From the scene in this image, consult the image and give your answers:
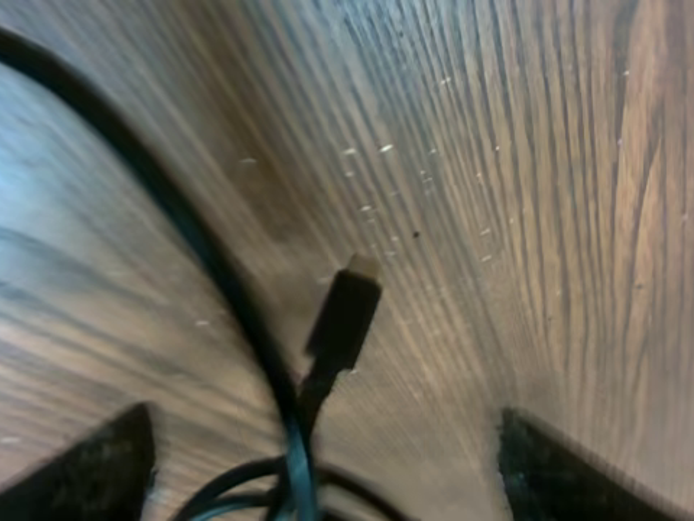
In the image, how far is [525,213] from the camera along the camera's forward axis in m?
0.164

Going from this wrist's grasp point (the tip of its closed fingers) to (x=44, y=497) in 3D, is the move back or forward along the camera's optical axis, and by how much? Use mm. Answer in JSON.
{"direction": "back", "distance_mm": 37}

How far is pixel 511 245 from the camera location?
17.2 cm

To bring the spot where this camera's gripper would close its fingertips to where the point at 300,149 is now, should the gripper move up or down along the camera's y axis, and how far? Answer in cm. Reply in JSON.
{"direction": "up", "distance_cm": 6.3}

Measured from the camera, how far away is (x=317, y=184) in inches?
5.20

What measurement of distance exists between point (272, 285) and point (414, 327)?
0.064 metres

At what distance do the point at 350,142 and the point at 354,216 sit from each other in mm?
24

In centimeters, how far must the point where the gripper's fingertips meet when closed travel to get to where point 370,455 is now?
16.0

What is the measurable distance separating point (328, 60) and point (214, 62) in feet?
0.087

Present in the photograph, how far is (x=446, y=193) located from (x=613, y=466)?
0.332m

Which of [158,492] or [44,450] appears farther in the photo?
[158,492]

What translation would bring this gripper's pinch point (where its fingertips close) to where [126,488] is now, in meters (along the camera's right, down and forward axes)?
(-0.035, 0.007, -0.013)

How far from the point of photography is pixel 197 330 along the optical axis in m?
0.153

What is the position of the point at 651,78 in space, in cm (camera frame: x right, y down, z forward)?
(9.2, -5.5, 14.4)

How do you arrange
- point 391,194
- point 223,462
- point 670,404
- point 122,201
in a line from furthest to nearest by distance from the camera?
1. point 670,404
2. point 223,462
3. point 391,194
4. point 122,201

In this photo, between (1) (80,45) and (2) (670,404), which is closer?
(1) (80,45)

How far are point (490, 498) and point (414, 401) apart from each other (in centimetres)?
16.7

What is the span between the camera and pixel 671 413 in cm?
32.8

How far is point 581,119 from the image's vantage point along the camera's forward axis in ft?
0.478

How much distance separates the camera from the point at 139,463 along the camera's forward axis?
8.7 centimetres

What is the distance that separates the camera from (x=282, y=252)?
0.143 m

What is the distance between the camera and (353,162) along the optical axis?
131 mm

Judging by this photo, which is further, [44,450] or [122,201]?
[44,450]

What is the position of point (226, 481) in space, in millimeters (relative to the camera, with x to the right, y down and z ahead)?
(-56, 103, 216)

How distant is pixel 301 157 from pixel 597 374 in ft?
0.712

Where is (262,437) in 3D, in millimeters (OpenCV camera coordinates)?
(-37, 77, 203)

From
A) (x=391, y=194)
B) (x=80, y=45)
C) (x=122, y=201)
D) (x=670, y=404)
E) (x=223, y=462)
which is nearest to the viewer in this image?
(x=80, y=45)
